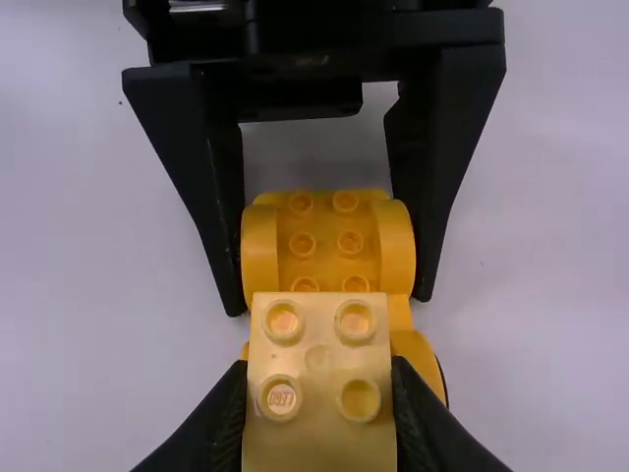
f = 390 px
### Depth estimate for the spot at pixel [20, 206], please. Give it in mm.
159

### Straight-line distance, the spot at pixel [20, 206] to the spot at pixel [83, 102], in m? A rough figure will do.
0.06

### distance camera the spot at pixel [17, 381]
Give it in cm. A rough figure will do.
13

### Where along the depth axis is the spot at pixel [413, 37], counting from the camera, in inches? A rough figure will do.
4

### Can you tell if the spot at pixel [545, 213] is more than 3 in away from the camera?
yes

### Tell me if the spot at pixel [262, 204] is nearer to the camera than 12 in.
yes

